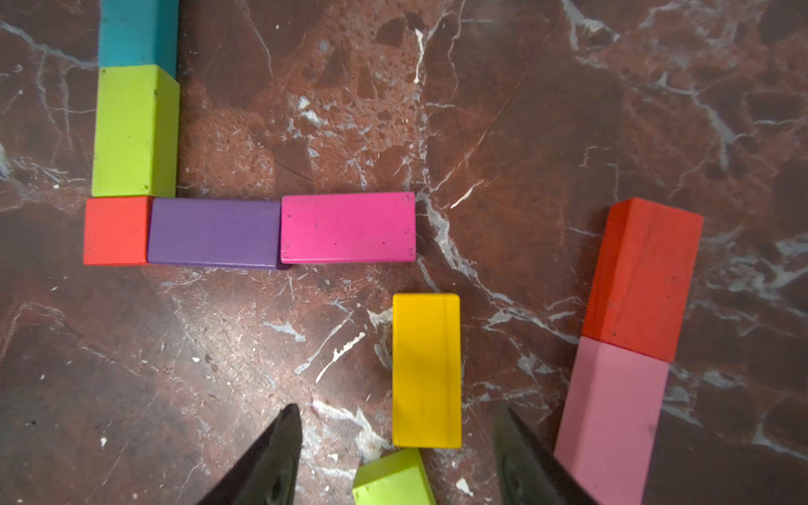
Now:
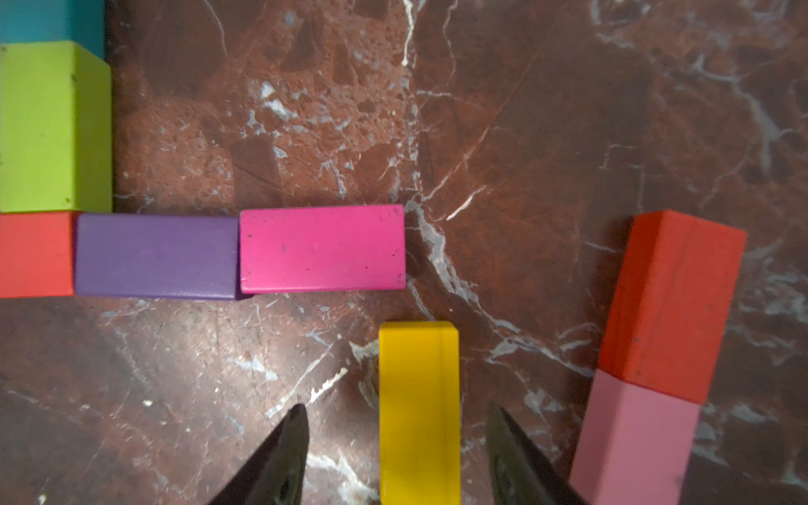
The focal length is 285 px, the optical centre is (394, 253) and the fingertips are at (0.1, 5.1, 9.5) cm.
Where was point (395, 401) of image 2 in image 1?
[406, 361]
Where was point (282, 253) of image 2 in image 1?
[315, 230]
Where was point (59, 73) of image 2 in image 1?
[144, 89]
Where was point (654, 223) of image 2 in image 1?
[625, 209]
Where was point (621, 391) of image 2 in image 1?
[599, 350]
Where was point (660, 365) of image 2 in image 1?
[632, 328]
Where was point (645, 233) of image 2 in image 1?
[618, 217]
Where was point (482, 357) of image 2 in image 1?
[480, 324]
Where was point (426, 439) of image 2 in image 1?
[432, 390]
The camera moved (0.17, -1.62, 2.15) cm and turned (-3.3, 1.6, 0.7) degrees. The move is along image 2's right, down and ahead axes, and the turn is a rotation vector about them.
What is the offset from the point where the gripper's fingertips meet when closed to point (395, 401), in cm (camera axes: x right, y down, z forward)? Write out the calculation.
In image 1: (406, 361)
Lens distortion: small
With the camera's turn undone = (406, 361) rotated by (3.3, -1.6, -0.7) degrees = (399, 342)
Disparity in y = 342 - 401 = -59 px
Pixels from centre = 342 - 253 = 89 px
Depth = (focal length × move down - pixels from centre × move ahead) / disparity = (285 × (-1.62) - 89 × 2.15) / (-59) = (-461.7 - 191.35) / (-59) = -653.05 / (-59) = 11.1 cm
Right of the camera ≈ 0.0 cm
Down from the camera ≈ 5.4 cm
Offset = (right, down, depth) - fingertips = (0.0, 5.4, 11.1) - (0.1, 5.1, 9.5) = (-0.1, 0.3, 1.6) cm
Between the fingers? maybe
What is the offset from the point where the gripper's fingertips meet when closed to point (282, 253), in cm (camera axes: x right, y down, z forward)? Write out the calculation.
In image 1: (315, 230)
Lens distortion: small
With the camera's turn undone = (315, 230) rotated by (3.3, -1.6, -0.7) degrees = (305, 214)
Disparity in y = 214 - 253 = -39 px
Pixels from centre = 214 - 253 = -39 px
Depth = (focal length × move down - pixels from centre × move ahead) / disparity = (285 × (-1.62) - (-39) × 2.15) / (-39) = (-461.7 - (-83.85)) / (-39) = -377.85 / (-39) = 9.7 cm
Right of the camera = (x - centre x) × depth / focal length = (282 - 394) × 9.7 / 285 = -3.8 cm
Down from the camera = (y - centre y) × depth / focal length = (253 - 253) × 9.7 / 285 = 0.0 cm
Offset = (right, down, depth) - fingertips = (-3.8, 0.0, 9.7) - (0.1, 5.1, 9.5) = (-3.9, -5.1, 0.2) cm
Between the fingers? no
